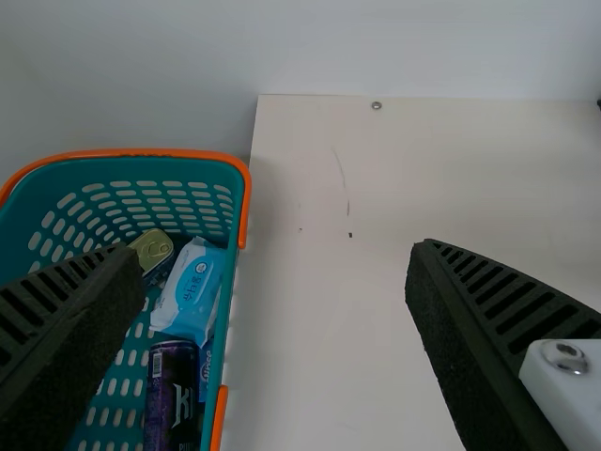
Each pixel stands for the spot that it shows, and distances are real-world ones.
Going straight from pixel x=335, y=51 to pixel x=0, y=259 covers 45.0 cm.
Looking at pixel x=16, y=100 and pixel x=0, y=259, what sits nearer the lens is pixel x=0, y=259.
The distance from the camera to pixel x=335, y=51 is 47.0 cm.
